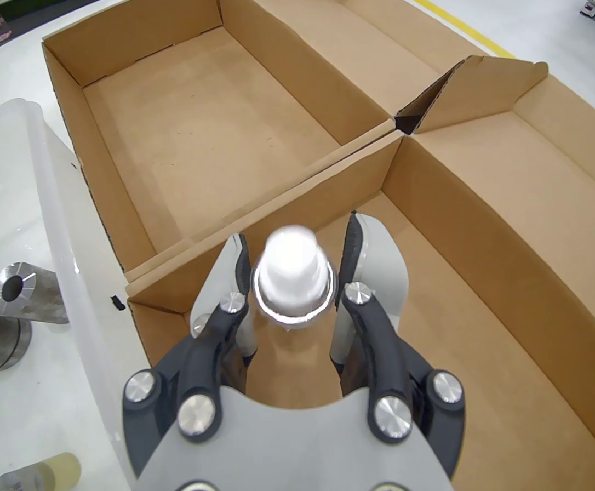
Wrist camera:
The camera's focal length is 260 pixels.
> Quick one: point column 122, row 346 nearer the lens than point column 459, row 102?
yes
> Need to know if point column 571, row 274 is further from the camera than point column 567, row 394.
no
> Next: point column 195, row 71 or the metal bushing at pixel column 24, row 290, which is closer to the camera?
metal bushing at pixel column 24, row 290
